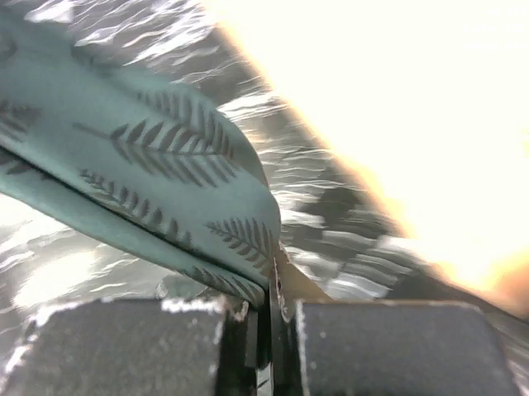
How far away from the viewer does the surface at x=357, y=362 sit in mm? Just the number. 32
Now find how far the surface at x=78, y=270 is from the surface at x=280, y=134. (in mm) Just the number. 246
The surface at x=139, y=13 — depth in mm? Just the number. 320
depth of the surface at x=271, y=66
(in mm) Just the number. 292
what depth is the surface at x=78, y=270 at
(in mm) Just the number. 328
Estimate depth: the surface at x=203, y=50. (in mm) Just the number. 305
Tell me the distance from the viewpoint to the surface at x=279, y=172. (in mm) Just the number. 288
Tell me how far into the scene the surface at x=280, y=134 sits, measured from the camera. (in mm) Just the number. 288
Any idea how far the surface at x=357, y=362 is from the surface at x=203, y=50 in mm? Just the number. 324
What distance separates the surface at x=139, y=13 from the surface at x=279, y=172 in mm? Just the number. 215
